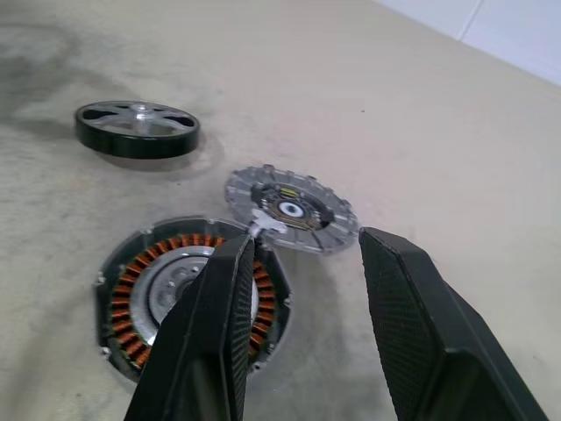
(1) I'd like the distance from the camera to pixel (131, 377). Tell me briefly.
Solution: Pixel (131, 377) has a depth from the camera of 13.7 centimetres.
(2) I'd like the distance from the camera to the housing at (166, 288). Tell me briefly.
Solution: The housing at (166, 288) has a depth from the camera of 16.3 centimetres.
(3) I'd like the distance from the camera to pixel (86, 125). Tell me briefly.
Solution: Pixel (86, 125) has a depth from the camera of 21.9 centimetres.
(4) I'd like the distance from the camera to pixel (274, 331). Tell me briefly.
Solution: Pixel (274, 331) has a depth from the camera of 15.4 centimetres.
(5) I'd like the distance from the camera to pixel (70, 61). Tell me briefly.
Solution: Pixel (70, 61) has a depth from the camera of 32.7 centimetres.
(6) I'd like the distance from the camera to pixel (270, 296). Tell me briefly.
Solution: Pixel (270, 296) has a depth from the camera of 16.4 centimetres.
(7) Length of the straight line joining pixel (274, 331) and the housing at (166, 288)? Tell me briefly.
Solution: Measured in 3D, the distance from pixel (274, 331) to the housing at (166, 288) is 5.5 centimetres.
